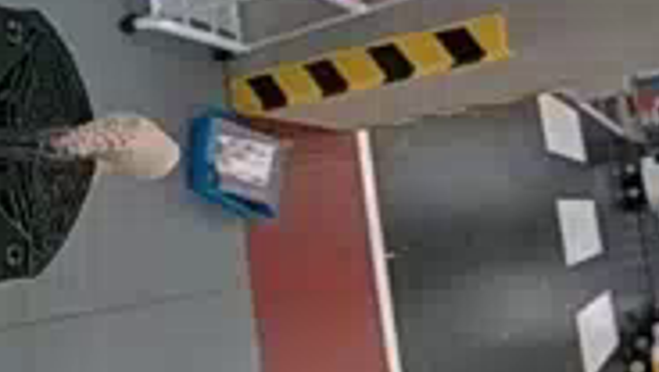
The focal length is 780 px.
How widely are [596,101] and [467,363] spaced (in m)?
6.777

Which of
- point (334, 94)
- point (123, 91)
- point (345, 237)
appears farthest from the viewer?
point (345, 237)

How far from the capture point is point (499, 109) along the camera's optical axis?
519.1cm

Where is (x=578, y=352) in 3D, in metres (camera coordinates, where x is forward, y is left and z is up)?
(6.110, -1.959, -1.303)

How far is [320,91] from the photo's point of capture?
210.1 cm

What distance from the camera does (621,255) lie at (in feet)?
30.311

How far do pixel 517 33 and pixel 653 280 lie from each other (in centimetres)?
1099.6

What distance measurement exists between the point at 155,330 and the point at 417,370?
161.5cm

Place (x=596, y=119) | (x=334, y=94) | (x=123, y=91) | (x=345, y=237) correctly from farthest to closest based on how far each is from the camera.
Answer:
(x=596, y=119), (x=345, y=237), (x=334, y=94), (x=123, y=91)

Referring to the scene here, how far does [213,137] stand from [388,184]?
4.410 feet

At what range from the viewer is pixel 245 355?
2.091 metres

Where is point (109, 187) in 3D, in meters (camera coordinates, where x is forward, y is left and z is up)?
(1.724, 0.483, -0.002)

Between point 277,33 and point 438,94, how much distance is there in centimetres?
52.9

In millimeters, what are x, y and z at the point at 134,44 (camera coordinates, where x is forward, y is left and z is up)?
(1879, 472, 345)

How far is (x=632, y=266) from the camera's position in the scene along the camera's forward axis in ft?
31.873

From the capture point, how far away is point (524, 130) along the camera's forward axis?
226.20 inches

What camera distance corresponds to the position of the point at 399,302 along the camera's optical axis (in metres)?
3.102

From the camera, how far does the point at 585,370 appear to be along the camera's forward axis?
242.88 inches

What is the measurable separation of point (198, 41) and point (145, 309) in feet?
2.516

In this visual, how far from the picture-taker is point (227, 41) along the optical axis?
2086mm

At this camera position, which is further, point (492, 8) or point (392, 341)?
point (392, 341)

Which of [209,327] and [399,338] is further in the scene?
[399,338]
